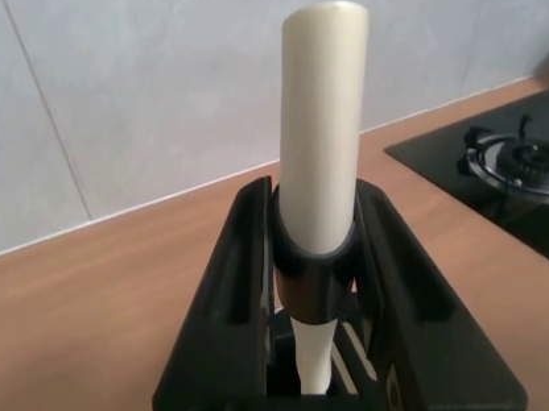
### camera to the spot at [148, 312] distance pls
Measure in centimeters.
47.9 cm

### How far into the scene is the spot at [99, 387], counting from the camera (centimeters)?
40.8 cm

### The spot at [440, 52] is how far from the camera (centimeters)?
80.0 cm

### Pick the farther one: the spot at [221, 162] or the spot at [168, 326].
The spot at [221, 162]

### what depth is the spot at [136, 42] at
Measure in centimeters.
52.3 cm

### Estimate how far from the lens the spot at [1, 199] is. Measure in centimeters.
54.1 cm

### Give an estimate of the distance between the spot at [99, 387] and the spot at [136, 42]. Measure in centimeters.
39.1 cm

